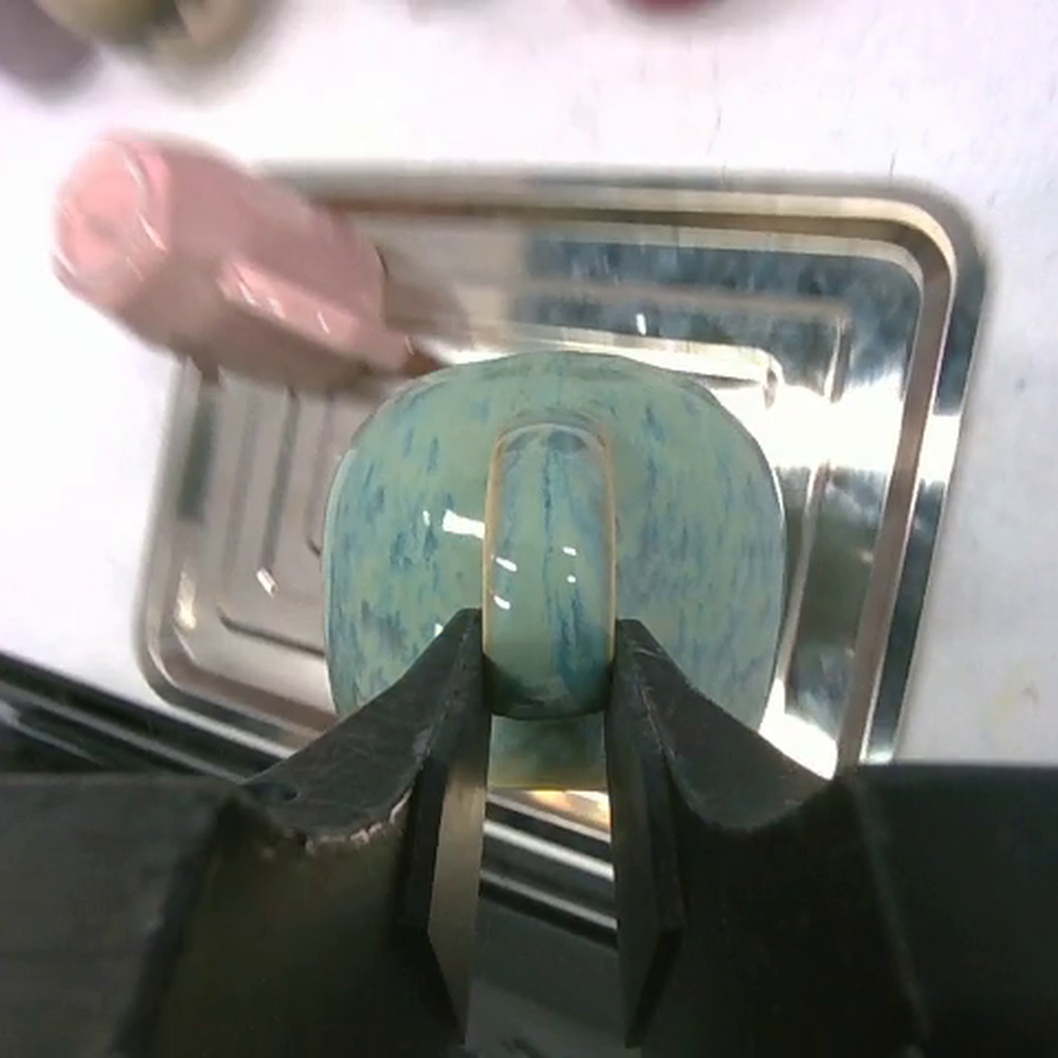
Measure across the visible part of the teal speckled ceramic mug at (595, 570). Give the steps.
Physical span ~ 9.0 cm
Edge pixels: (327, 570), (783, 570)
Span in the image = 783 - 327 = 456 px
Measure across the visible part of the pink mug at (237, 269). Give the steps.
Physical span ~ 7.6 cm
Edge pixels: (193, 357), (279, 186)
Span in the image = sqrt((279 - 193)**2 + (357 - 186)**2) = 191 px
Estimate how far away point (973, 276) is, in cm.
28.2
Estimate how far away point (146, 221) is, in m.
0.293
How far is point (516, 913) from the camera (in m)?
0.349
